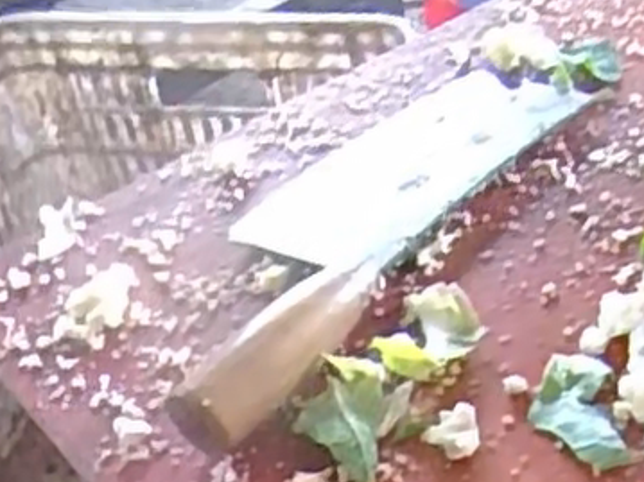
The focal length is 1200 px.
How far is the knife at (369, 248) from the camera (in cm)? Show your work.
Edges: (183, 434), (540, 83)
Real size across the view ≈ 21.1 cm
Apparent size = √((540 - 183)² + (434 - 83)²) = 501 px
Depth = focal length × real size / apparent size = 1200 × 21.1 / 501 = 50.5 cm
